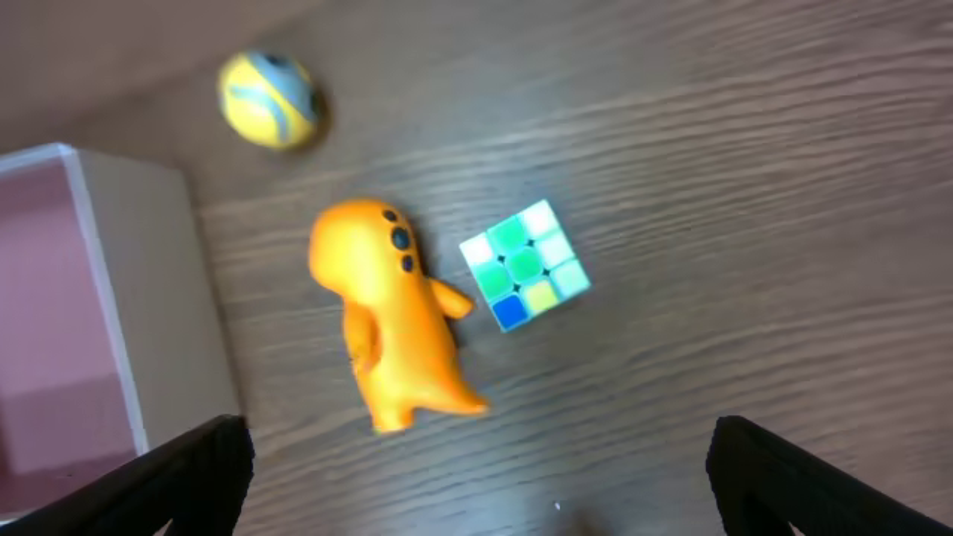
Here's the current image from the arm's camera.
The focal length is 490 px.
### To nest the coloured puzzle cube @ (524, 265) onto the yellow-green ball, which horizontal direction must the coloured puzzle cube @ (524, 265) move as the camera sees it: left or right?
left

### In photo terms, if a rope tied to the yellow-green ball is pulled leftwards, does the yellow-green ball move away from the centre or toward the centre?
away from the centre

